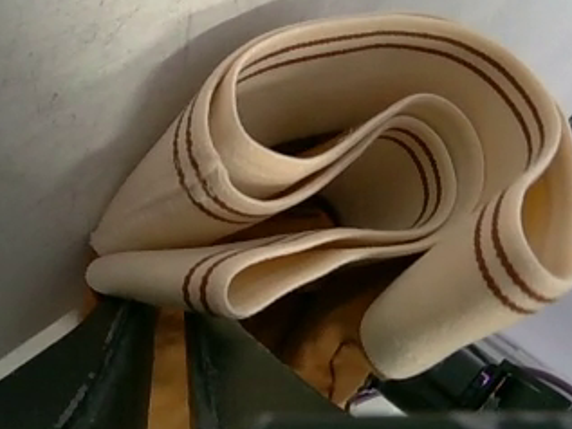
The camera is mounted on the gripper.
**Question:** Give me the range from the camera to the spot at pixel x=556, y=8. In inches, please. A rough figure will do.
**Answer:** 13 in.

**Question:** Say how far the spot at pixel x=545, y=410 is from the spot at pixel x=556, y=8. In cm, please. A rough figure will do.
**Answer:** 26 cm.

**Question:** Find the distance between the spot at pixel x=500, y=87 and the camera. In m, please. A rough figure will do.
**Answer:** 0.14 m.

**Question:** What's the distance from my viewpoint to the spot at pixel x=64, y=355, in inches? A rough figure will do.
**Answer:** 4 in.

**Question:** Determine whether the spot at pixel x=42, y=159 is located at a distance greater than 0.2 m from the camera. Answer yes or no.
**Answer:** No.

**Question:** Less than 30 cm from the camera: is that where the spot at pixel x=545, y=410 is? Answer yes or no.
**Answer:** No.

